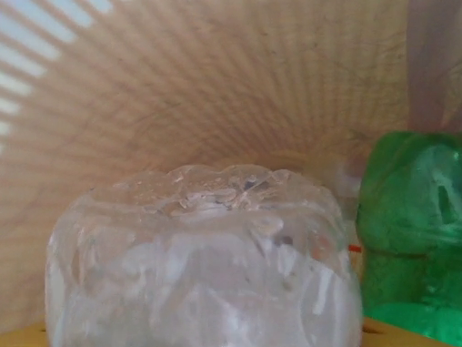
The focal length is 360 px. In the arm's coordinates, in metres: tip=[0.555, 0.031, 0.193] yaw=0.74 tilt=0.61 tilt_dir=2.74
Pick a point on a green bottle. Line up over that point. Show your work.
Green bottle: pixel (429, 219)
Where the gripper would land: (213, 327)
Error right in the picture ~ 0.066 m
Error up in the picture ~ 0.029 m
Picture right, in the arm's axes = (cos(yaw), sin(yaw)) = (cos(0.74), sin(0.74)) = (0.738, 0.674)
Picture up, in the arm's axes = (-sin(yaw), cos(yaw)) = (-0.674, 0.738)
Move = error right * picture right + error up * picture up = 0.066 * (0.738, 0.674) + 0.029 * (-0.674, 0.738) = (0.029, 0.066) m
Goal = tip + move = (0.555, 0.031) + (0.029, 0.066) = (0.584, 0.097) m
Length of the move = sqrt(0.029**2 + 0.066**2) = 0.072 m
Lined up before moving (within 0.02 m)? 0.072 >= 0.02, so no
